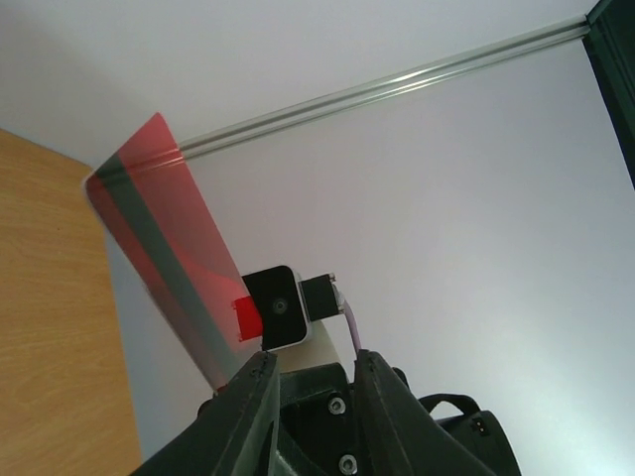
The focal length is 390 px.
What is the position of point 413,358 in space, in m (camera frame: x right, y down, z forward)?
(0.168, 0.210, 0.658)

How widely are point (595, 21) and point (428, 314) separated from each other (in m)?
0.556

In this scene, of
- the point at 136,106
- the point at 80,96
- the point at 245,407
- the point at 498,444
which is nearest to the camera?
the point at 245,407

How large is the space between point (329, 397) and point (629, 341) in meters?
0.681

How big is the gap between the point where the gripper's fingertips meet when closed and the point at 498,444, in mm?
176

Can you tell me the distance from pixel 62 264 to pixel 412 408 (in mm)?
669

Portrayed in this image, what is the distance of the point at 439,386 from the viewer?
648 mm

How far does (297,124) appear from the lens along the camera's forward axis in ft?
2.422

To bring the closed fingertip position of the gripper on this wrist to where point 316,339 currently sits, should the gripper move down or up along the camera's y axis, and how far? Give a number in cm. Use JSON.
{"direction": "down", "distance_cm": 2.0}

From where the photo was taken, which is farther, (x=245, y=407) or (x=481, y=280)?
(x=481, y=280)

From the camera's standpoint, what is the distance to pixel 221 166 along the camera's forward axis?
2.467 feet

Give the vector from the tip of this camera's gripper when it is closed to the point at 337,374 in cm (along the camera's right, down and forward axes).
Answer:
(0.9, 2.2, 5.9)

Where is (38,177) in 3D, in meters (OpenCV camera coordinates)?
(-0.430, -0.090, 0.598)

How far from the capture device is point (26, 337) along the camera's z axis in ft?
1.648

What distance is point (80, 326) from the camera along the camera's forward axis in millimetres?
598

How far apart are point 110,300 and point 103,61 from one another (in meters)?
0.401

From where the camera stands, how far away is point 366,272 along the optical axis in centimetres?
68.9

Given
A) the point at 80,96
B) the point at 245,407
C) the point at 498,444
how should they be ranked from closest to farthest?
the point at 245,407 < the point at 498,444 < the point at 80,96

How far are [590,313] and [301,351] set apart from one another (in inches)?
24.74

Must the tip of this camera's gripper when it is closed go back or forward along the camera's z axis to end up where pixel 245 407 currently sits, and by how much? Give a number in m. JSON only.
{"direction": "back", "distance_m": 0.027}

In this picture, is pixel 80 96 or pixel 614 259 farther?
pixel 614 259

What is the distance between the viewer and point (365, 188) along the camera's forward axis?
2.317ft

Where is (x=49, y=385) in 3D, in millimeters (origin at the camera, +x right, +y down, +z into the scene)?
(-356, 201, 515)

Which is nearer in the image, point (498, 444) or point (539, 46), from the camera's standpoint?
point (498, 444)

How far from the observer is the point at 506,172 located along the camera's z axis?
0.669m

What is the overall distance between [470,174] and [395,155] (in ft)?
0.444

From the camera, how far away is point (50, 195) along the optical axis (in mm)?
611
